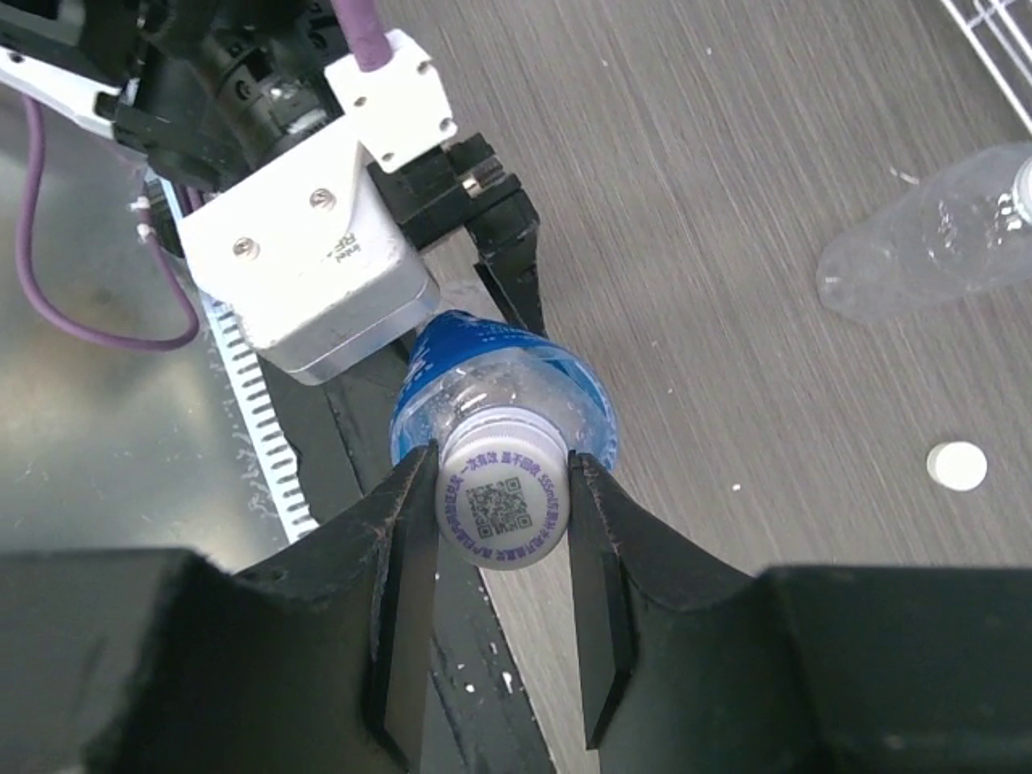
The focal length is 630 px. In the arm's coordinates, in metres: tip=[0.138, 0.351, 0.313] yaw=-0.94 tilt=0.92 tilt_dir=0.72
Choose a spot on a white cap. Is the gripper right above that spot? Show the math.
White cap: at (503, 484)
Where the gripper would land: (506, 462)
Error right in the image ~ 0.003 m
Error up in the image ~ -0.002 m
Image right, in the arm's axes = (cos(yaw), sin(yaw)) = (cos(-0.94), sin(-0.94)) = (0.590, -0.808)
Image up, in the arm's axes = (-sin(yaw), cos(yaw)) = (0.808, 0.590)
Move = error right * image right + error up * image up = 0.003 * (0.590, -0.808) + (-0.002) * (0.808, 0.590) = (0.000, -0.004) m
Target = tip + move = (0.138, 0.351) + (0.000, -0.004) = (0.138, 0.347) m
Distance to move = sqrt(0.000**2 + (-0.004)**2) = 0.004 m
Lined up (within 0.02 m)? 0.004 < 0.02, so yes
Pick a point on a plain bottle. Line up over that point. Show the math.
Plain bottle: at (955, 241)
Where the gripper would land: (506, 462)
Error right in the image ~ 0.179 m
Error up in the image ~ 0.088 m
Image right, in the arm's axes = (cos(yaw), sin(yaw)) = (cos(-0.94), sin(-0.94)) = (0.590, -0.808)
Image up, in the arm's axes = (-sin(yaw), cos(yaw)) = (0.808, 0.590)
Move = error right * image right + error up * image up = 0.179 * (0.590, -0.808) + 0.088 * (0.808, 0.590) = (0.177, -0.093) m
Target = tip + move = (0.138, 0.351) + (0.177, -0.093) = (0.315, 0.258) m
Distance to move = sqrt(0.177**2 + (-0.093)**2) = 0.200 m
Lined up already (within 0.02 m)? 0.200 >= 0.02, so no
